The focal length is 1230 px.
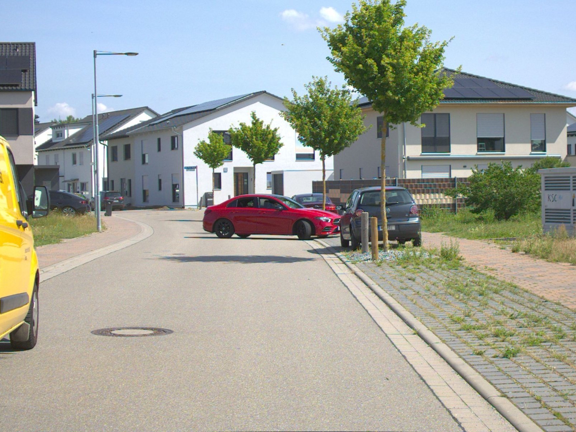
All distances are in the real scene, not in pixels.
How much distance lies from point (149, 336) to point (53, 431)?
4.91m

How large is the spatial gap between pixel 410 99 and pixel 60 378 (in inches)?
618

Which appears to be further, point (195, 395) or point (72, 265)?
point (72, 265)

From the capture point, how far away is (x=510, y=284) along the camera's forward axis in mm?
17893

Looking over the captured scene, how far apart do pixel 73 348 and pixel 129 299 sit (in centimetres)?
493

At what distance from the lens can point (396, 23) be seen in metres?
25.0

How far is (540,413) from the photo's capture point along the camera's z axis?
8.25 m

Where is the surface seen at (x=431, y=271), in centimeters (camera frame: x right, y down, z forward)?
(247, 95, 2115)

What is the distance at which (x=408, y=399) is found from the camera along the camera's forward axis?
8945 millimetres

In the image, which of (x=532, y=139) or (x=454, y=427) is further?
(x=532, y=139)

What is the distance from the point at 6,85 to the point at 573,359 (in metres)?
53.7

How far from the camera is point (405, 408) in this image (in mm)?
8742

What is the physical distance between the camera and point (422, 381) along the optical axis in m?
9.95

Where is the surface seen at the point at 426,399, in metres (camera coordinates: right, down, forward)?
(1.02, 1.34, 9.08)

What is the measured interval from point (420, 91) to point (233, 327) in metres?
12.7

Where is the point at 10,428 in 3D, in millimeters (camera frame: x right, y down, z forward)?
(-1792, 1360, 7992)

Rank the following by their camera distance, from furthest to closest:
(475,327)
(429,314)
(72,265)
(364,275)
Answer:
1. (72,265)
2. (364,275)
3. (429,314)
4. (475,327)

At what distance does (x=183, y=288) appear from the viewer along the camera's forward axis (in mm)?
18784

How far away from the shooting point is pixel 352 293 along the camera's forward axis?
58.7ft

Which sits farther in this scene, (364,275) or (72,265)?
(72,265)

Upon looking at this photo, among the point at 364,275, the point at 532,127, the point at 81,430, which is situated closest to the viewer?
the point at 81,430

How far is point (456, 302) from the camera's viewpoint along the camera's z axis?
15516mm

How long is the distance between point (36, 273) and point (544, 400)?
4.63 metres
